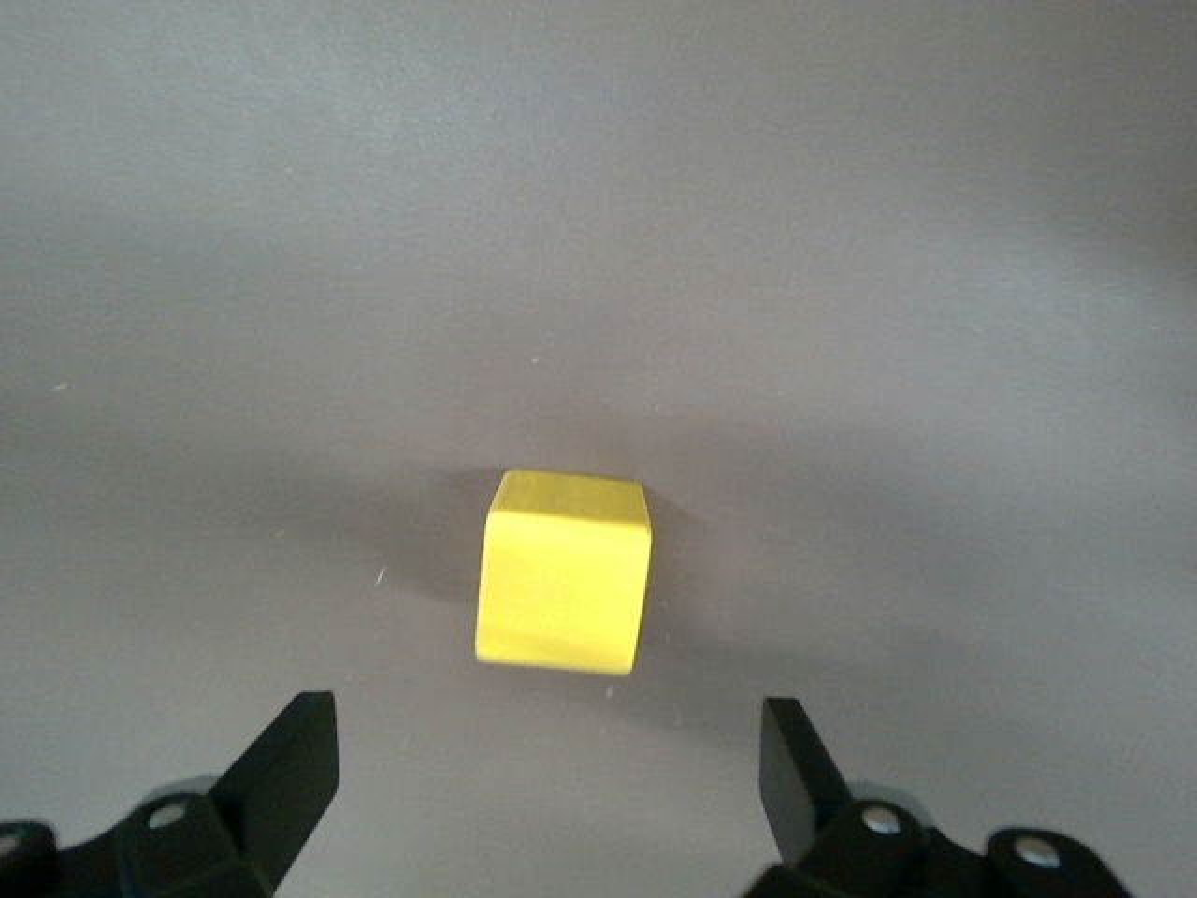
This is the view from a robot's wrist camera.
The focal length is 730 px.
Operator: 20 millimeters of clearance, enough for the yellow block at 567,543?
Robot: no
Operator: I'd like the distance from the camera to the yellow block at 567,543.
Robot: 8.5 inches
